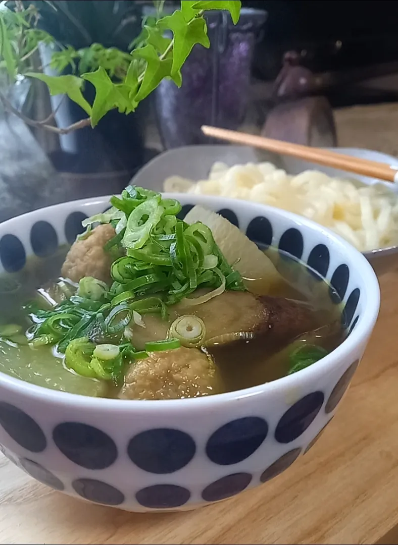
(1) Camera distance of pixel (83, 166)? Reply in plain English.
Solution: The camera depth at pixel (83, 166) is 55.1 centimetres.
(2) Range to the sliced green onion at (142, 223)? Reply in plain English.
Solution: The sliced green onion at (142, 223) is at a depth of 37.4 centimetres.
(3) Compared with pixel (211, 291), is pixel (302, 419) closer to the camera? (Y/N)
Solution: Y
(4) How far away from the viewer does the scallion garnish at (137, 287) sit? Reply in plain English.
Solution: The camera depth at the scallion garnish at (137, 287) is 36.1 centimetres.
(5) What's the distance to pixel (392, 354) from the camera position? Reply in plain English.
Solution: From where the picture was taken, pixel (392, 354) is about 41.5 centimetres away.
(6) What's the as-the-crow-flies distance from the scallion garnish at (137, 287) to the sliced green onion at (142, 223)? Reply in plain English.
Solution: The distance separating the scallion garnish at (137, 287) and the sliced green onion at (142, 223) is roughly 2.9 centimetres.
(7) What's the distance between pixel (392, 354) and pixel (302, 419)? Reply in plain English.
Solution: From pixel (392, 354) to pixel (302, 419) it is 12.7 centimetres.
